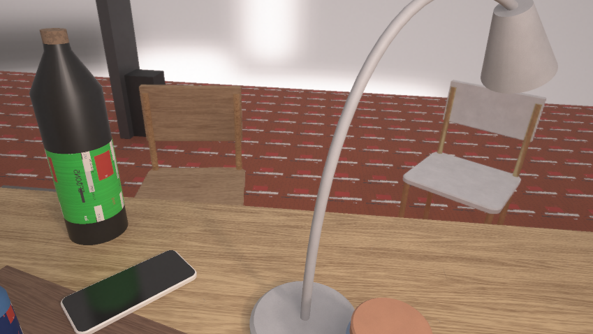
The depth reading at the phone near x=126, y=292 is 51.0 cm.
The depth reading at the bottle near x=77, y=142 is 53.4 cm.
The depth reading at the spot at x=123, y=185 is 257.2 cm.
